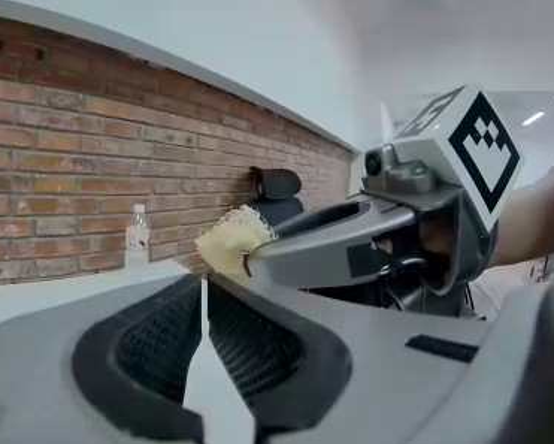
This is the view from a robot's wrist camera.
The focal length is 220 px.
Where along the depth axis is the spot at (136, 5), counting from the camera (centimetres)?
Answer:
31.8
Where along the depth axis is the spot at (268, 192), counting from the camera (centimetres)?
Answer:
102.2
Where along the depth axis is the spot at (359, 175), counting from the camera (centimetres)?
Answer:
280.8
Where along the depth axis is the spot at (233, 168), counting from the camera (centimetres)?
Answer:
97.5
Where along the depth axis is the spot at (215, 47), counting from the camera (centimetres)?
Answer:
57.6
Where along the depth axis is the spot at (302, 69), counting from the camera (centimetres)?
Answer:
111.5
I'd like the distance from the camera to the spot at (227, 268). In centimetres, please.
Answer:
15.6
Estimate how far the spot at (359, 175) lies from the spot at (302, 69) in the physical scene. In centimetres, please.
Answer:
190.6
